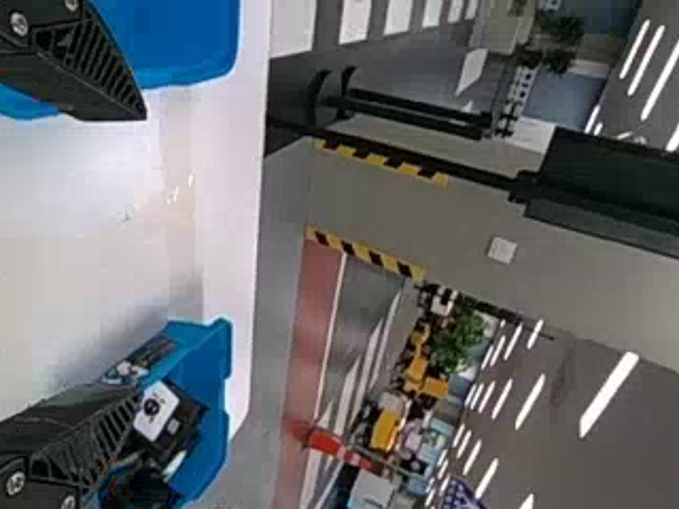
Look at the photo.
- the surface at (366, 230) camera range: 2.8 m.
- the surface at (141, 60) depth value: 0.3 m.
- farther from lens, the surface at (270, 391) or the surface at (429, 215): The surface at (270, 391).
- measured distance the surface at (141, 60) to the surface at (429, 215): 2.3 m.
